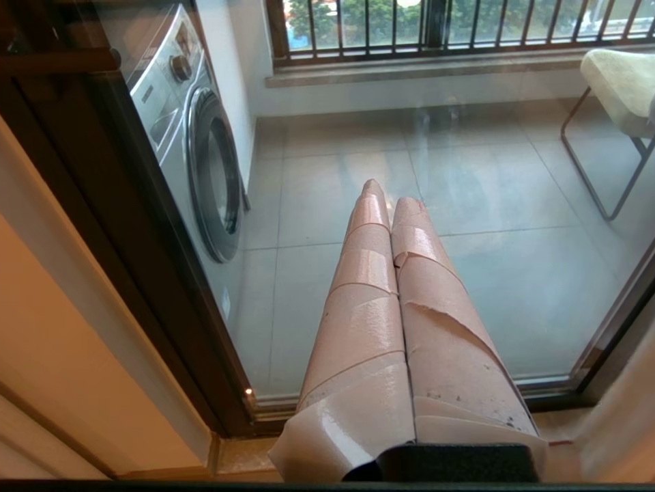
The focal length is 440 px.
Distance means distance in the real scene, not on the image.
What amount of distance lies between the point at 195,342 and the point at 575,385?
908 millimetres

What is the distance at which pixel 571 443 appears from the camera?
40.15 inches

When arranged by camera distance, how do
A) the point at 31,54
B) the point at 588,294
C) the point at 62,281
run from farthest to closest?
the point at 588,294
the point at 62,281
the point at 31,54

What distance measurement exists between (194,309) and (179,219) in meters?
0.17

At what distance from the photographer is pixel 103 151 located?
0.53 metres

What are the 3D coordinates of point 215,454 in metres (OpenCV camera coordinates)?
(-0.269, 0.503, 1.068)

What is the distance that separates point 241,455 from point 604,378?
0.90 metres

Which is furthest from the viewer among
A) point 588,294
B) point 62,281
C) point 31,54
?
point 588,294

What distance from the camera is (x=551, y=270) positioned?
81.5 cm

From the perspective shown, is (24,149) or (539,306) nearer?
(24,149)

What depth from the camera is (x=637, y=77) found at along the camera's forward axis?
54.7cm

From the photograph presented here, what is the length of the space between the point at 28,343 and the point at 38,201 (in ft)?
0.78

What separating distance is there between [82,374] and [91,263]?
200mm

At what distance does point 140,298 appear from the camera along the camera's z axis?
27.70 inches

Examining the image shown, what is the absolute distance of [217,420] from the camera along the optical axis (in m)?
1.02

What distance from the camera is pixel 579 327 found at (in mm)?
943

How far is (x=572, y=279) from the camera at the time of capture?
2.747ft

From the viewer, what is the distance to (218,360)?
2.777ft

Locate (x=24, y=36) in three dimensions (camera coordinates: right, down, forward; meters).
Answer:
(-0.280, -0.193, 0.425)

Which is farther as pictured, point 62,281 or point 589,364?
point 589,364

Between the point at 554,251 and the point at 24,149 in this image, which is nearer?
the point at 24,149

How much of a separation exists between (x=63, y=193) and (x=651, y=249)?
3.014ft

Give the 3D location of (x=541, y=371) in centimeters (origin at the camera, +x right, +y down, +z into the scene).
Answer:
(53.7, 31.6, 107.9)
